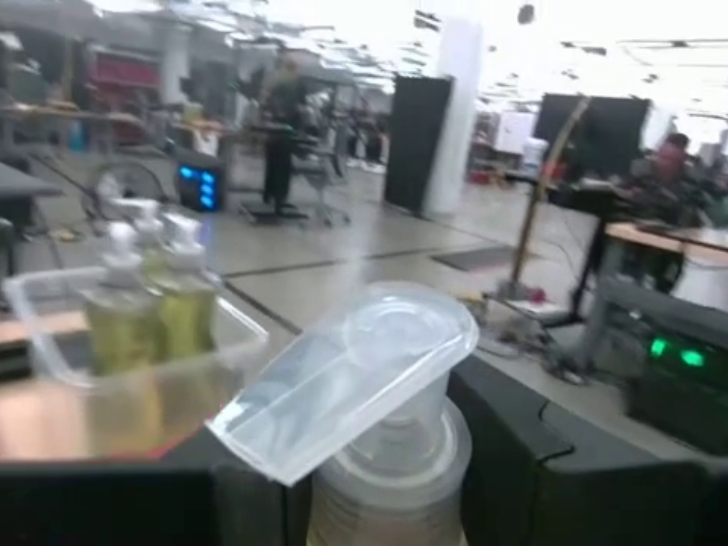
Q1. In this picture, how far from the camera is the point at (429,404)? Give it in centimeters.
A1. It's 8.2 centimeters away.

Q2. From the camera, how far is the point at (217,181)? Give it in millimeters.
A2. It's about 5402 millimeters away.

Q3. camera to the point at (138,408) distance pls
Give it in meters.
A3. 0.402 meters.

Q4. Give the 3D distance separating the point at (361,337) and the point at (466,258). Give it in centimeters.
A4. The distance is about 494.9 centimeters.

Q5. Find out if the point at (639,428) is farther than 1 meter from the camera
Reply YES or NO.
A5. YES

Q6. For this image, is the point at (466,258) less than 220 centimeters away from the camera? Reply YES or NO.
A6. NO

